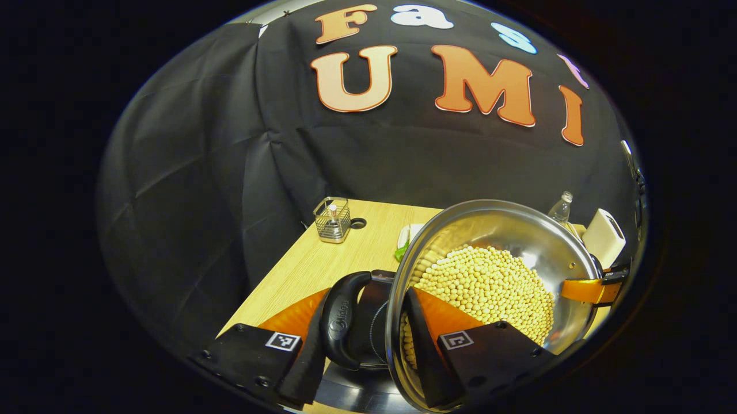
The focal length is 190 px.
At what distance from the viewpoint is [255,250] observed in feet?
2.322

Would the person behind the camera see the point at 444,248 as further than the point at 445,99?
No

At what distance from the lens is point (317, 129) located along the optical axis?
67.4 cm

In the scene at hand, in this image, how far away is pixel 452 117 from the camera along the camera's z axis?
18.77 inches

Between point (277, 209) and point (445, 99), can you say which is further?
point (277, 209)

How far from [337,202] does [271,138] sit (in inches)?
19.56

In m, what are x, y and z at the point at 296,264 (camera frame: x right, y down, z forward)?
(-0.186, 0.162, 0.433)

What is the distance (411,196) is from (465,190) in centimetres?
20.8

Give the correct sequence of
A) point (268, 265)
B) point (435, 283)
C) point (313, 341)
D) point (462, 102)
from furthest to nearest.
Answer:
point (268, 265), point (462, 102), point (435, 283), point (313, 341)

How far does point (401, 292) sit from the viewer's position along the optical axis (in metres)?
0.115

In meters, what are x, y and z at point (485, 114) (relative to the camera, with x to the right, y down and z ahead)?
(0.365, -0.337, 0.415)

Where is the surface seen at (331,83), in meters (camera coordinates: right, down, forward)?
(-0.137, -0.540, 0.530)

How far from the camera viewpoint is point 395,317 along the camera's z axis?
0.328 feet

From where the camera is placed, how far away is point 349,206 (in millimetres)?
689

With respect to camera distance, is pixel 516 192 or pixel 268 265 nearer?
pixel 516 192

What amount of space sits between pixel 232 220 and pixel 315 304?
701 mm

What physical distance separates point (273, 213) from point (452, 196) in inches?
30.51

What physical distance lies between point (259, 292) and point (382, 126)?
68.0 cm

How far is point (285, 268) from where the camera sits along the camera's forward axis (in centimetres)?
42.2

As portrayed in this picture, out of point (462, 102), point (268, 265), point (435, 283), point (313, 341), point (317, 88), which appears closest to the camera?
point (313, 341)

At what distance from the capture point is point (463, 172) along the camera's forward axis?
1.865 ft

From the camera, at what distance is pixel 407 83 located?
1.501 ft

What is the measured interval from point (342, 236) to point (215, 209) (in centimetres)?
50.6
